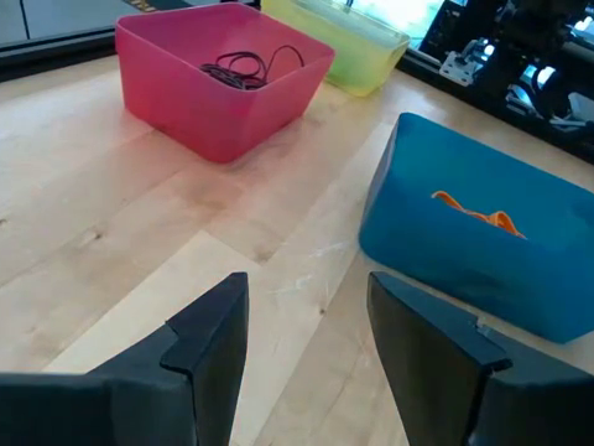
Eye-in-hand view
### How far apart sideways are the gripper tips and the blue basket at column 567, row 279, and in what direction in centimetres? Roughly is fine. Digits only. Count left as positive.
-17

### Would the gripper still be short of the blue basket after advancing 9cm in the direction it points? Return a boolean.
true

